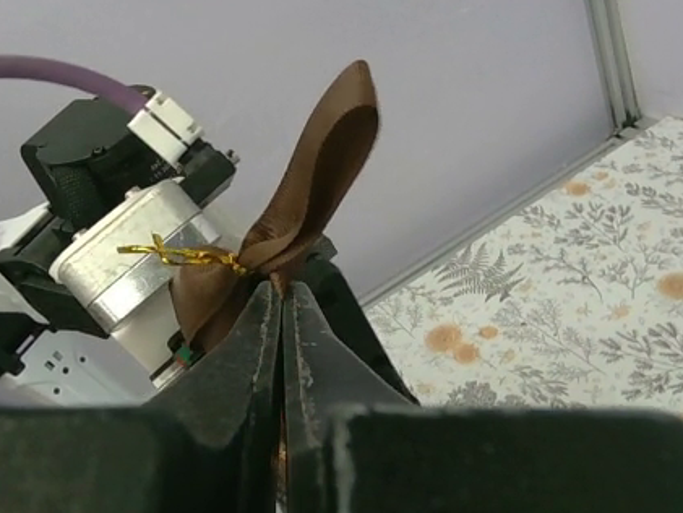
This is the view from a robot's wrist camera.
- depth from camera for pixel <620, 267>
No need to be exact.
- around 31 inches
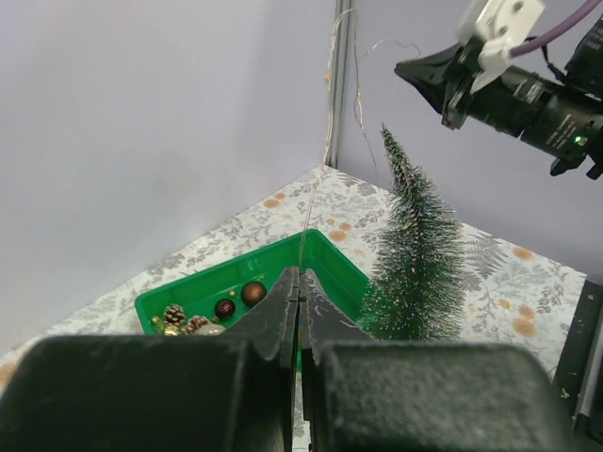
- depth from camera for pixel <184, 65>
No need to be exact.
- around 25 inches
